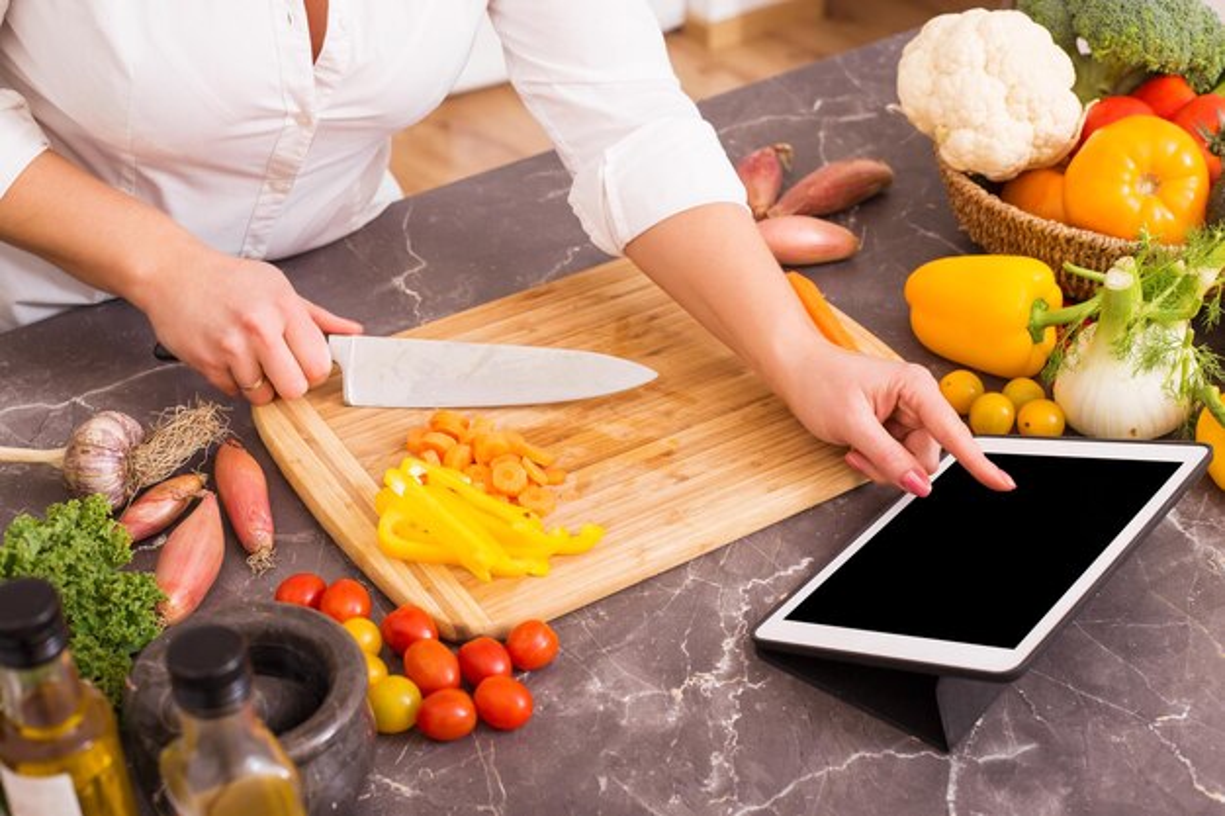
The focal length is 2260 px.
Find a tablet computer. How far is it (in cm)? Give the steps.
Pixel: (985, 558)
Opposite edges: (758, 644), (1208, 453)
Span in the image = sqrt((1208 - 758)**2 + (644 - 453)**2) = 489 px
Actual span ~ 29.4 cm
Distance = focal length * actual span / span in the image = 2260 * 29.4 / 489 = 135.9 cm
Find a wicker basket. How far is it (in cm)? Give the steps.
Pixel: (1028, 233)
Opposite edges: (940, 177), (1104, 269)
Span in the image = sqrt((1104 - 940)**2 + (269 - 177)**2) = 188 px
Actual span ~ 13.4 cm
Distance = focal length * actual span / span in the image = 2260 * 13.4 / 188 = 161.1 cm
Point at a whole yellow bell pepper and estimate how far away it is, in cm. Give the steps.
Pixel: (989, 312)
Opposite edges: (907, 298), (1087, 312)
Span in the image = sqrt((1087 - 907)**2 + (312 - 298)**2) = 181 px
Actual span ~ 12.4 cm
Distance = focal length * actual span / span in the image = 2260 * 12.4 / 181 = 154.8 cm
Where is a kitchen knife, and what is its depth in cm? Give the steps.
Pixel: (472, 374)
Opposite edges: (343, 370), (652, 378)
Span in the image = sqrt((652 - 343)**2 + (378 - 370)**2) = 309 px
Actual span ~ 20.9 cm
Distance = focal length * actual span / span in the image = 2260 * 20.9 / 309 = 152.9 cm
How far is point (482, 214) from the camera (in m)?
1.768
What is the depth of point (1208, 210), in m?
1.592
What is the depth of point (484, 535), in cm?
139.5
